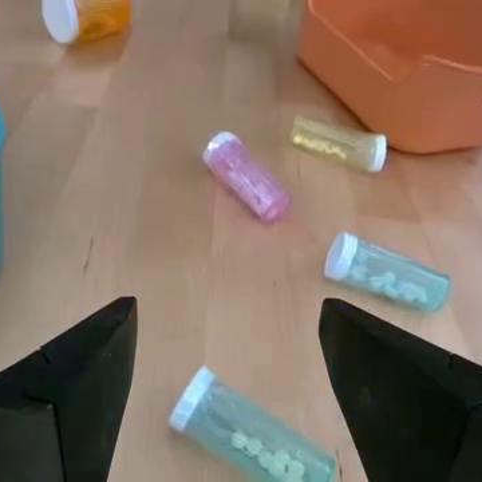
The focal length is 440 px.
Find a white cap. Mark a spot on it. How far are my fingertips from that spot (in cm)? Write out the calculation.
Where the fingertips would meet: pixel (230, 322), depth ≈ 11.0 cm
White cap: pixel (202, 380), depth ≈ 18.0 cm
Ahead = object depth - fingertip depth = 18.0 - 11.0 = 7.0 cm
Right of the fingertips ≈ -0.5 cm
Down from the fingertips ≈ 3.7 cm
Distance = √(ahead² + right² + down²) = √(7.0² + (-0.5)² + 3.7²) = 7.9 cm
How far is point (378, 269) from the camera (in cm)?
24.4
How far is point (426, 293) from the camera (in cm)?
24.3
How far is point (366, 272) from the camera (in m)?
0.245
